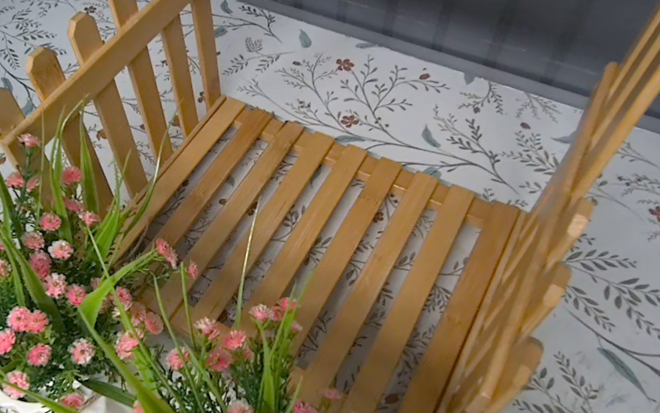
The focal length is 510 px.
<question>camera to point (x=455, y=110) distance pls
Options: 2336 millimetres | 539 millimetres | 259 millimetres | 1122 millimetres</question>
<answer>539 millimetres</answer>
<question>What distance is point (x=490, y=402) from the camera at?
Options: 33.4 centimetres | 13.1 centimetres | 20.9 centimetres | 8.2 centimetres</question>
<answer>20.9 centimetres</answer>
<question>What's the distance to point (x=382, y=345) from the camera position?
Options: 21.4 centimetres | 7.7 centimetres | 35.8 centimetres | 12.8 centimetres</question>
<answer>35.8 centimetres</answer>
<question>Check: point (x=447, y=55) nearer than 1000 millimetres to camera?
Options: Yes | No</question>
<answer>Yes</answer>
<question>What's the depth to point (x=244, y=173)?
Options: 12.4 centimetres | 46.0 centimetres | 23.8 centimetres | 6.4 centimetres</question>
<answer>46.0 centimetres</answer>
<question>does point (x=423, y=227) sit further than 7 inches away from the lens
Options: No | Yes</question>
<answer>Yes</answer>
